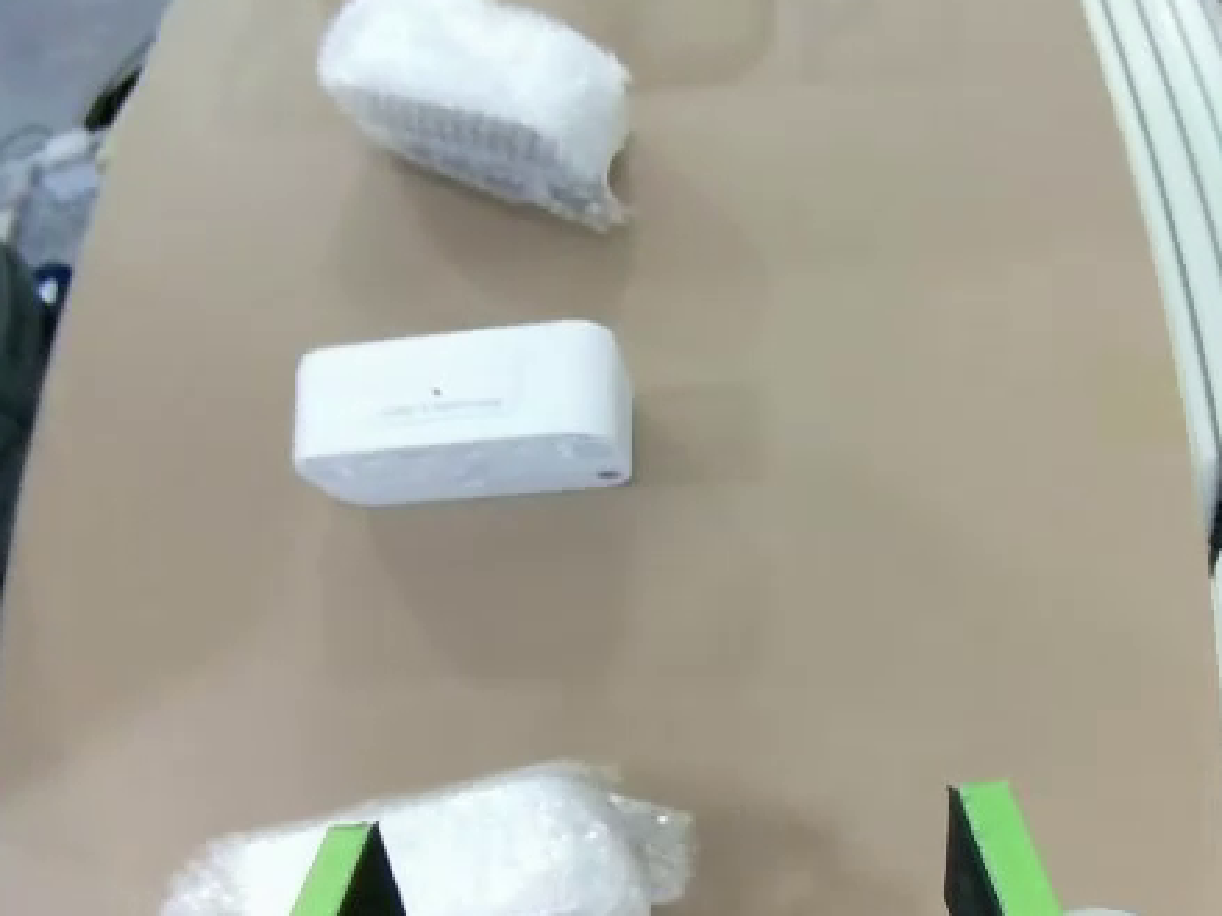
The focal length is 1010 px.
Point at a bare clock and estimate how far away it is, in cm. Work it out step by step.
Location: (463, 410)
Edges: (293, 429), (631, 400)
Size in the image = sqrt((631 - 293)^2 + (429 - 400)^2) = 339 px
Actual size: about 13.7 cm
Depth = focal length * actual size / size in the image = 1010 * 13.7 / 339 = 40.8 cm
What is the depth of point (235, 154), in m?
0.529
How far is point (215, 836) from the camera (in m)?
0.418
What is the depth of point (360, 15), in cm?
43.8
